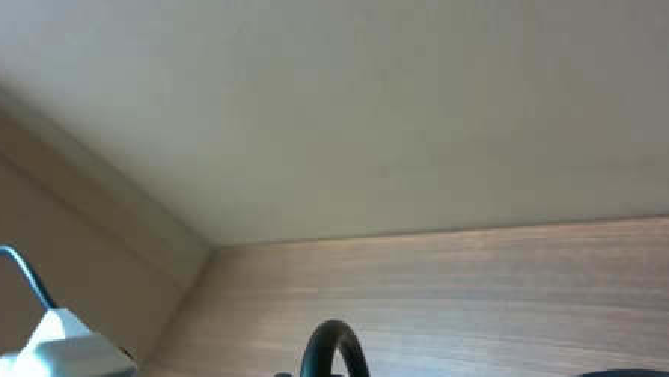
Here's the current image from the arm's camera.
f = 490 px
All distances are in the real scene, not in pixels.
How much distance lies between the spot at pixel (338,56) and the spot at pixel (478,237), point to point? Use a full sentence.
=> Measured in 3D, the distance from the spot at pixel (338,56) to the spot at pixel (478,237) is 0.279m.
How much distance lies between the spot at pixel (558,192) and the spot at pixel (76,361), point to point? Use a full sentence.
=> Measured in 3D, the distance from the spot at pixel (558,192) to the spot at pixel (76,361) is 0.467m.
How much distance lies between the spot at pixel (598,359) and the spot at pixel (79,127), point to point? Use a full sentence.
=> Measured in 3D, the distance from the spot at pixel (598,359) to the spot at pixel (79,127) is 0.846m.
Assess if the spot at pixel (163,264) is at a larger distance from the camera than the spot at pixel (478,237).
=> yes
